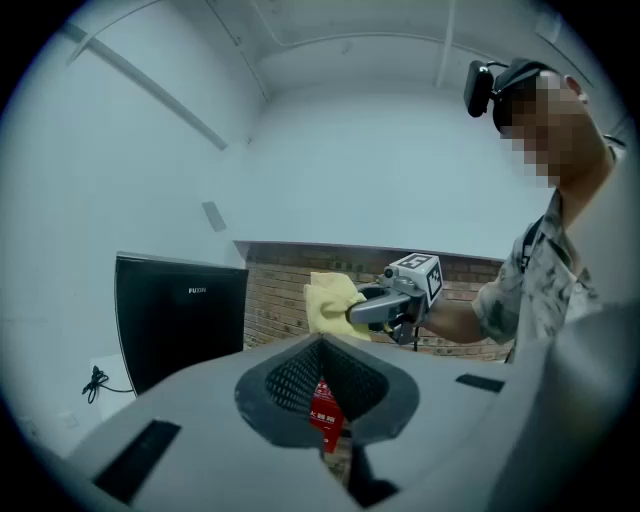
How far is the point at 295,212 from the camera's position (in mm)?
914

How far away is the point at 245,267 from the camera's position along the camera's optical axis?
115.3 cm

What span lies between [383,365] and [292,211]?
946 millimetres

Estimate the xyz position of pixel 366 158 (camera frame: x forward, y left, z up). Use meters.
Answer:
(0.835, -0.295, 0.624)

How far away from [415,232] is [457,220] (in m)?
0.28

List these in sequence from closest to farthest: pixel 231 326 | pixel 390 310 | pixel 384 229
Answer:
pixel 390 310 → pixel 231 326 → pixel 384 229

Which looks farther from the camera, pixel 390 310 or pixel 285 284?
pixel 285 284

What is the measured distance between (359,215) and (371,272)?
0.35 metres

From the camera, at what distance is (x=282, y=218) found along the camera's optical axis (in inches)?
36.75

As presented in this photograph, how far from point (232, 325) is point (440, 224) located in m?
1.09

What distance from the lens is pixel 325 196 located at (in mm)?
873

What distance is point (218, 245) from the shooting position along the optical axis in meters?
1.02

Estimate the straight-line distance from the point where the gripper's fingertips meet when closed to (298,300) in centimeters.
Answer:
93.1

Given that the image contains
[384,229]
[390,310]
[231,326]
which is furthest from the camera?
[384,229]

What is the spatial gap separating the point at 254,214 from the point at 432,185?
3.830 ft

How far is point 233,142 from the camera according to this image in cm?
98.4

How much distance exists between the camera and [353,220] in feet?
2.67

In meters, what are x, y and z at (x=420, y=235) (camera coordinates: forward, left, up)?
(0.715, -0.538, 0.113)

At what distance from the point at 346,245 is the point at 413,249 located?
36.1cm

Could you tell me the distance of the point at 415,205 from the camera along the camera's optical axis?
73.3 cm

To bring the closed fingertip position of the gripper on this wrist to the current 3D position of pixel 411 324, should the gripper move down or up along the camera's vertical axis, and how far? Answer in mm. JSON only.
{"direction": "down", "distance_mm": 62}

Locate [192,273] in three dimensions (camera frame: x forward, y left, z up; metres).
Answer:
(0.346, 0.357, -0.047)

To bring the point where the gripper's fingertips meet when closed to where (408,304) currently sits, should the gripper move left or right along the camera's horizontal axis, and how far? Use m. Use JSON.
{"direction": "right", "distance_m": 0.129}

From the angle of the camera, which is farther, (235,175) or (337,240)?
(235,175)

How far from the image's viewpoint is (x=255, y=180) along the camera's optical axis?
41.27 inches

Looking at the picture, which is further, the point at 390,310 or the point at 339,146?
the point at 339,146

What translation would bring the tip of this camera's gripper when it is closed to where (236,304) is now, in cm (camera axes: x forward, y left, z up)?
(38.7, 31.4, -12.3)
